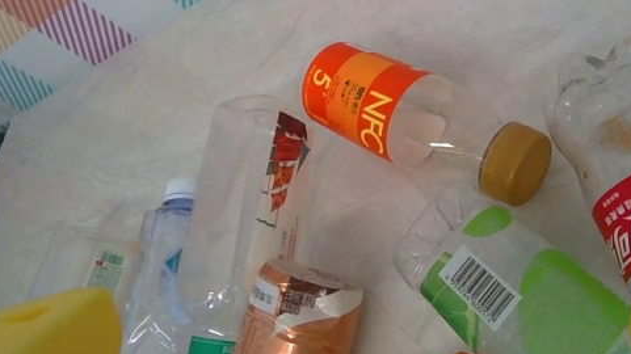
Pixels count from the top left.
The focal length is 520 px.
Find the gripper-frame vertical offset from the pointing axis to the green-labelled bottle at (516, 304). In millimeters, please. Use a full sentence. The TCP, moving up or down in the tool frame to center on the green-labelled bottle at (516, 304), needs to go 81 mm down.
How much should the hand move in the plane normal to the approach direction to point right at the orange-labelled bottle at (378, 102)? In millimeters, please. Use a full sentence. Aligning the claw with the orange-labelled bottle at (378, 102) in the gripper frame takes 5 mm right and 47 mm down.
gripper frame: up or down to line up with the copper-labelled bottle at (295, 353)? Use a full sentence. For pointing at the copper-labelled bottle at (295, 353), the required vertical shift in the end effector's frame is down.
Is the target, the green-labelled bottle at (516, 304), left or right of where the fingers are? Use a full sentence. With respect to the fingers, the green-labelled bottle at (516, 304) is located on the right.
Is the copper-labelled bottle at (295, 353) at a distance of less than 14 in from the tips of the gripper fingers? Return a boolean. true
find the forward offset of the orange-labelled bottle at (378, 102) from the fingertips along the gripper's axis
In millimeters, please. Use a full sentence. The along-axis distance from the fingertips to the orange-labelled bottle at (378, 102) works out to 192 mm.
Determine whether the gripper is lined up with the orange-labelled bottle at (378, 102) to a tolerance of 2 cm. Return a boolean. false
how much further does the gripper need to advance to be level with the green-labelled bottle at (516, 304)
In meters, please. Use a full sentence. The forward offset of the green-labelled bottle at (516, 304) from the gripper's fingertips along the gripper's axis is 0.079 m.
